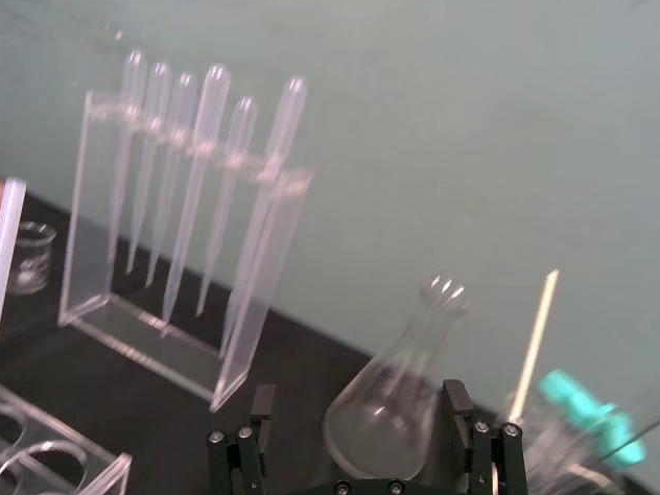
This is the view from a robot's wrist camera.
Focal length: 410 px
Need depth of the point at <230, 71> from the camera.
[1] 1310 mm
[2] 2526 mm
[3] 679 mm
3
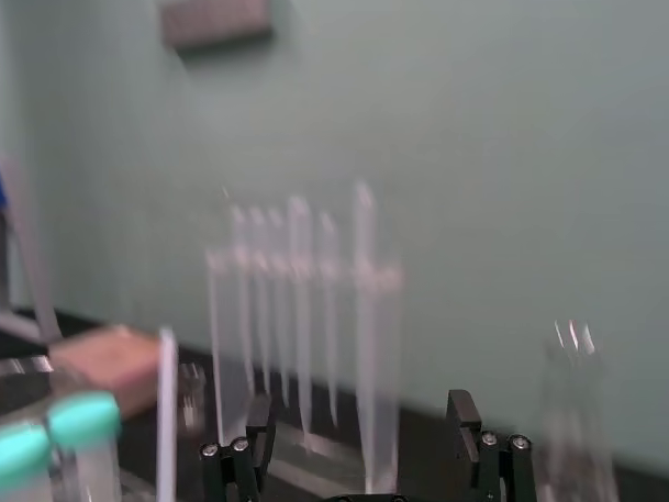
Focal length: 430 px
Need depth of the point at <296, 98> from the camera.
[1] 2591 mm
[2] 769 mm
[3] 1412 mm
2
